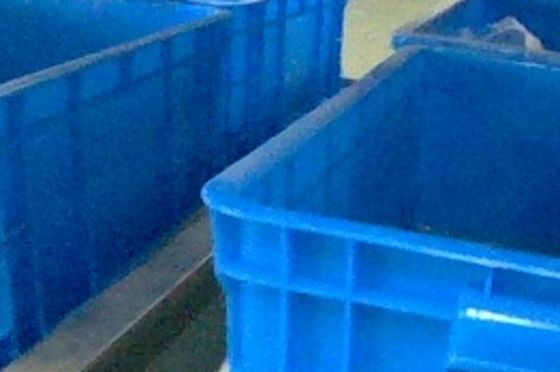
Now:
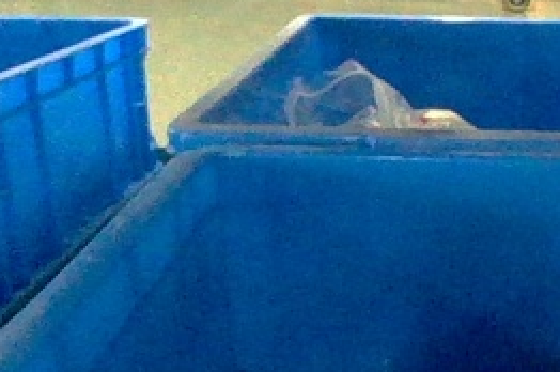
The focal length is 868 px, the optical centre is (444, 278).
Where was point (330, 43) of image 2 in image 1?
[491, 8]
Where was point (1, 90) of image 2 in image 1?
[268, 5]
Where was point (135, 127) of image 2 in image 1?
[333, 54]
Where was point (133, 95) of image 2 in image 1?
[335, 31]
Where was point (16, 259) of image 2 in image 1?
[255, 127]
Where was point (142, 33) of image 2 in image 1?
out of view
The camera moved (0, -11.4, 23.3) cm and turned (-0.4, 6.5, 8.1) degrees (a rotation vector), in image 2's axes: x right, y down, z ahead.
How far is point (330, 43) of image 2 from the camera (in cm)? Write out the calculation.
Same point in image 1: (491, 8)
Lens distortion: small
With the camera's turn undone = (491, 8) rotated by (0.4, -6.5, -8.1) degrees = (354, 4)
Parallax in y = 4 - 43 = -39 px
Pixels from centre = 4 - 278 = -274 px
Depth = (focal length · move down - pixels from centre · move ahead) / parallax = (868 · (-11.4) - (-274) · 23.3) / (-39) = (-9895.2 - (-6384.2)) / (-39) = -3511 / (-39) = 90.0 cm
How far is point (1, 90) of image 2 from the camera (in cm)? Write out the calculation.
Same point in image 1: (268, 5)
Lens distortion: small
With the camera's turn undone = (268, 5) rotated by (0.4, -6.5, -8.1) degrees = (123, 25)
Parallax in x = 123 - 1 = 122 px
Pixels from centre = 123 - 444 = -321 px
Depth = (focal length · move right - pixels from centre · move ahead) / parallax = (868 · 0 - (-321) · 23.3) / 122 = (0 - (-7479.3)) / 122 = 7479.3 / 122 = 61.3 cm
